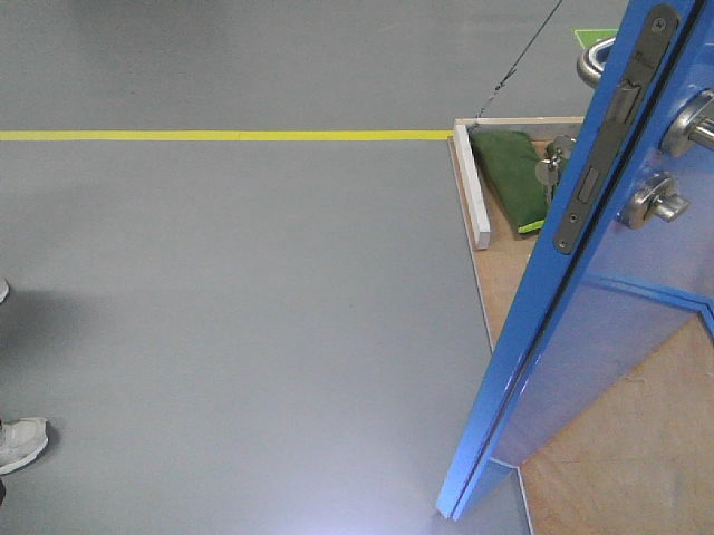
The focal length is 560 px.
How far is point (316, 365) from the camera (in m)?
1.45
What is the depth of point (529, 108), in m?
2.15
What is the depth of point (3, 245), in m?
1.71
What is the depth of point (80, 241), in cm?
176.5
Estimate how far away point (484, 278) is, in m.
1.59
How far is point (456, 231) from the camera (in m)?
1.74
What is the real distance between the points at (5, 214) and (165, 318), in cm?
73.0
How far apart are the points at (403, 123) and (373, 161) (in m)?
0.27
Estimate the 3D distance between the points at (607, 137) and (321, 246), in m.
1.34
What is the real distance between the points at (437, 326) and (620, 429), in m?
0.51
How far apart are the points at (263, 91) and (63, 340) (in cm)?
124.8
